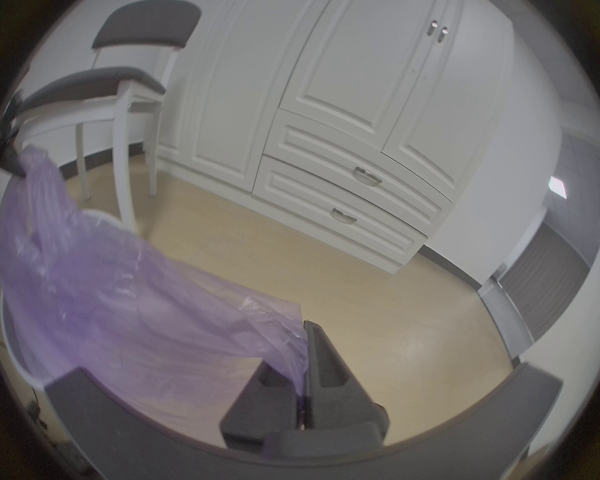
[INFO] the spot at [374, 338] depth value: 42.4 cm.
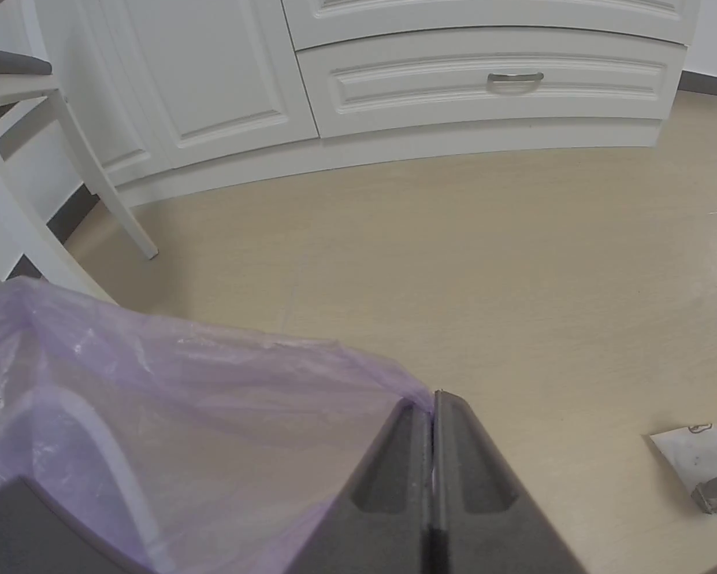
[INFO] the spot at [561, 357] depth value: 28.4 cm.
